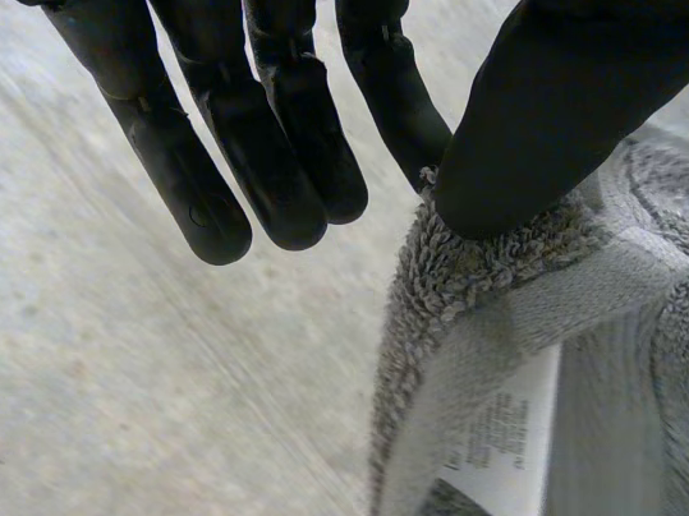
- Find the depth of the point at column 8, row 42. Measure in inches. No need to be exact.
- Approximately 25 in
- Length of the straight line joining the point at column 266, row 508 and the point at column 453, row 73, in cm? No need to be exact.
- Approximately 71 cm
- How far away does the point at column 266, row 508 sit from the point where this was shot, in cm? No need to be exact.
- Approximately 60 cm
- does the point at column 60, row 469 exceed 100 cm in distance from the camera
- No
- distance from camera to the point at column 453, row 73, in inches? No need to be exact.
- Approximately 33 in
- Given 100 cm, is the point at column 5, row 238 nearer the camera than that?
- Yes
